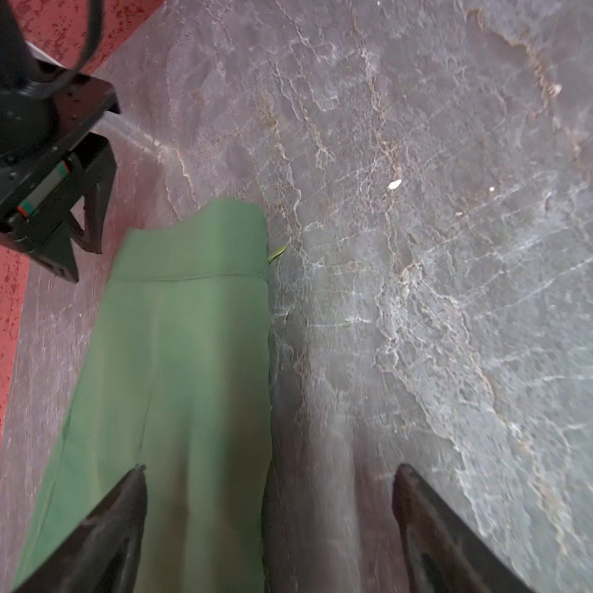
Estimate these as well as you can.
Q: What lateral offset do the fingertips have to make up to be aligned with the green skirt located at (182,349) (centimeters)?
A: 4.5 to the left
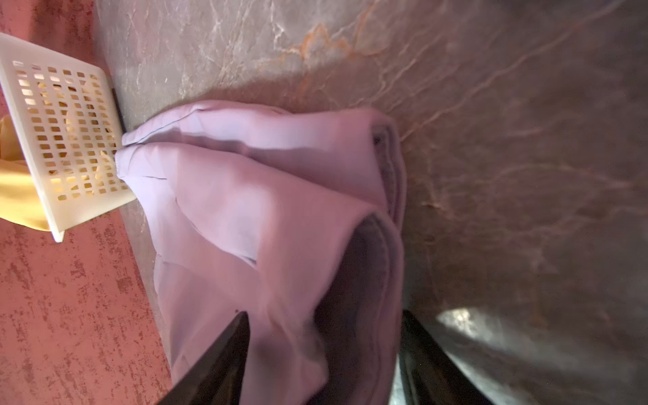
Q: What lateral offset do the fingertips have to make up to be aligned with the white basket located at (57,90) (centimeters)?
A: 35.5 to the left
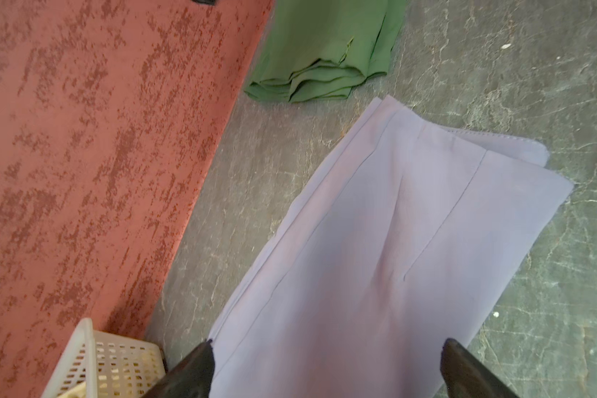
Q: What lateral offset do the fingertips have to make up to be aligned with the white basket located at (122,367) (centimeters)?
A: 27.0 to the left
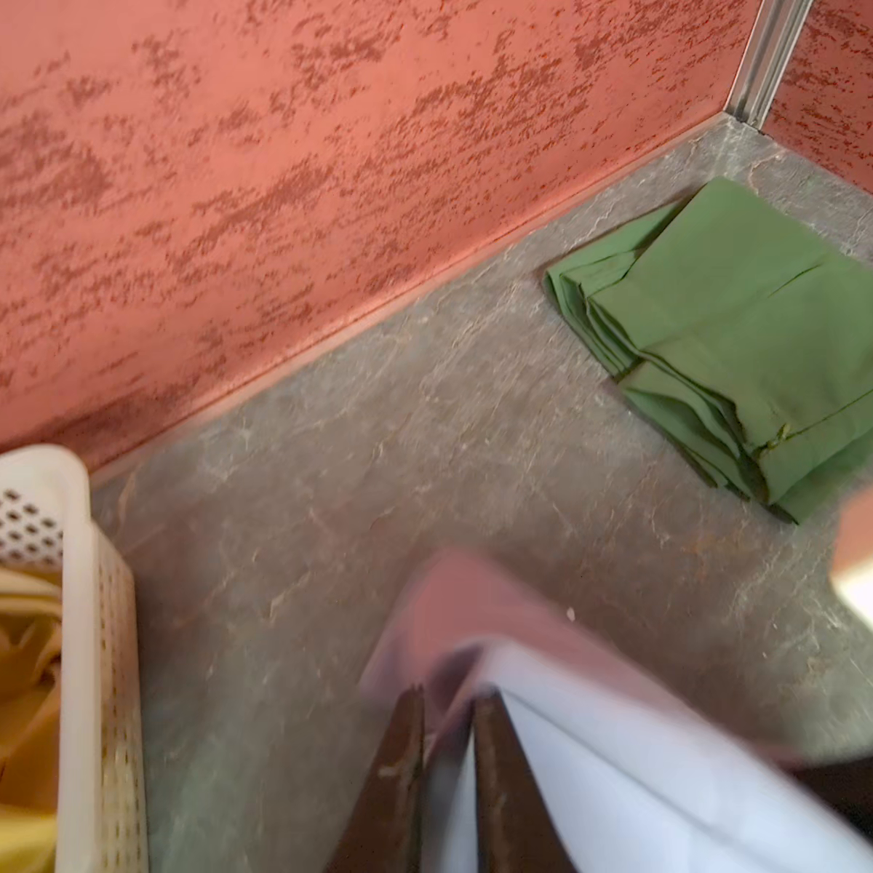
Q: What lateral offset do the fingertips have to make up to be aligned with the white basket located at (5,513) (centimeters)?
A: 26.8 to the left
